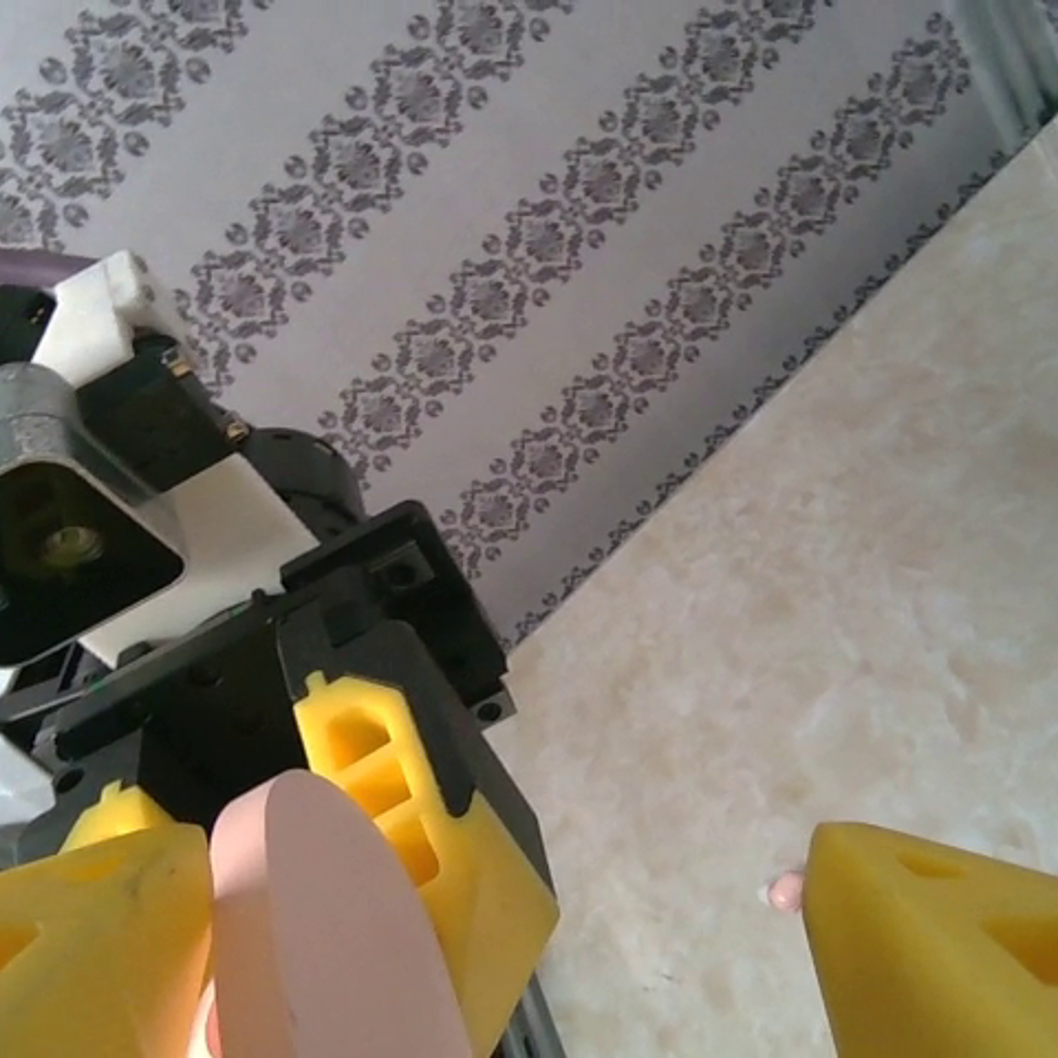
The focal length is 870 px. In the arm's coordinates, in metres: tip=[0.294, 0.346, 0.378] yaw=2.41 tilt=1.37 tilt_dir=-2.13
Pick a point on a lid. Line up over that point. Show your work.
Lid: pixel (333, 937)
Spot straight below the gripper: below the image
Offset right in the image ~ -0.015 m
Offset up in the image ~ -0.007 m, after correcting for the viewing angle (in raw pixels, the point is above the landing spot)
Image right, in the arm's axes = (cos(yaw), sin(yaw)) = (cos(2.41), sin(2.41)) = (-0.744, 0.668)
Image up, in the arm's axes = (-sin(yaw), cos(yaw)) = (-0.668, -0.744)
Move = offset right * image right + offset up * image up = -0.015 * (-0.744, 0.668) + (-0.007) * (-0.668, -0.744) = (0.016, -0.005) m
Goal = tip + move = (0.294, 0.346) + (0.016, -0.005) = (0.310, 0.341) m
Length of the move = sqrt(0.016**2 + (-0.005)**2) = 0.017 m
Already lined up (within 0.02 m)? 0.017 < 0.02, so yes
